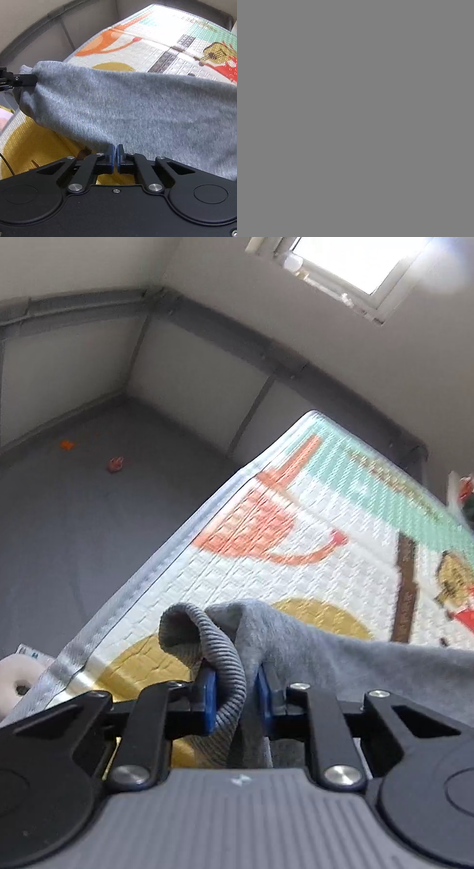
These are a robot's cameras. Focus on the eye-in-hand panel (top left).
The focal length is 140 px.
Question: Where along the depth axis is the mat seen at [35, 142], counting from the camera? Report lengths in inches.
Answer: 8.8

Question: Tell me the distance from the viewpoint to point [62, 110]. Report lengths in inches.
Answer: 7.0

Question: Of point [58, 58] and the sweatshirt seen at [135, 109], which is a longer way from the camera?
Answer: point [58, 58]

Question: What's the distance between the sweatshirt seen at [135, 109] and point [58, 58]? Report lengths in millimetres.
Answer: 1273

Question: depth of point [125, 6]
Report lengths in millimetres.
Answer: 1214

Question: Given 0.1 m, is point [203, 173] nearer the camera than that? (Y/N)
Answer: Y

